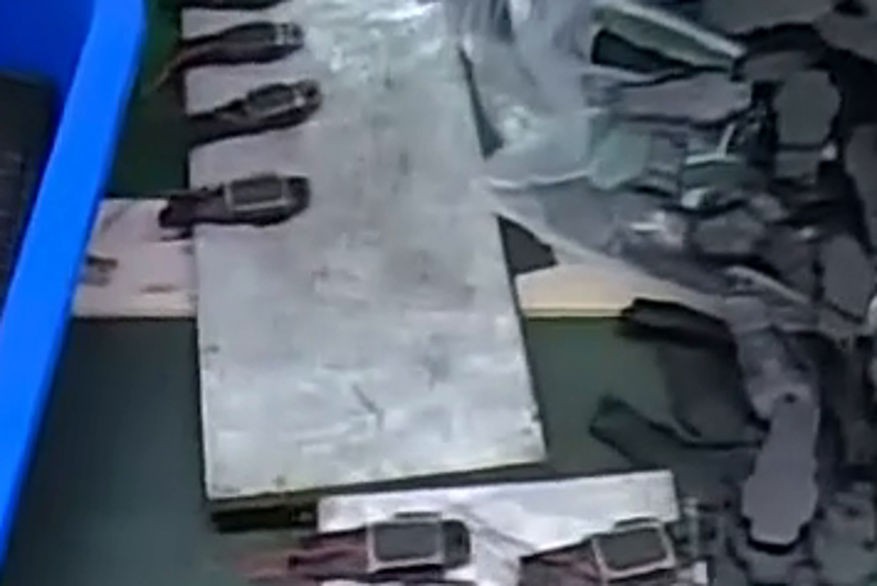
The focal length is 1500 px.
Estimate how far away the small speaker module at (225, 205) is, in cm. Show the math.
Edge pixels: (158, 214), (311, 195)
True size: about 4.1 cm
Apparent size = sqrt((311 - 158)^2 + (214 - 195)^2) = 154 px
Depth = focal length * true size / apparent size = 1500 * 4.1 / 154 = 39.9 cm
